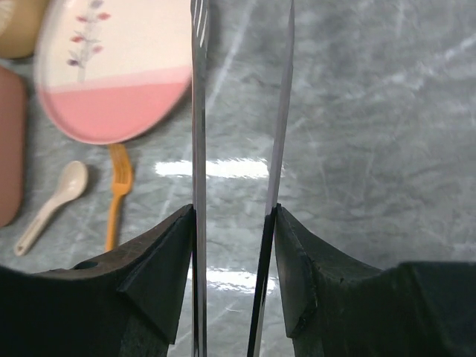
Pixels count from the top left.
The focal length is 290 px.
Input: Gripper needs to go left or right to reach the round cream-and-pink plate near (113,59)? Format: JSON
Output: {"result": "left"}
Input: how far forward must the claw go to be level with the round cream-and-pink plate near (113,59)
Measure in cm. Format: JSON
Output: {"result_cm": 19.7}
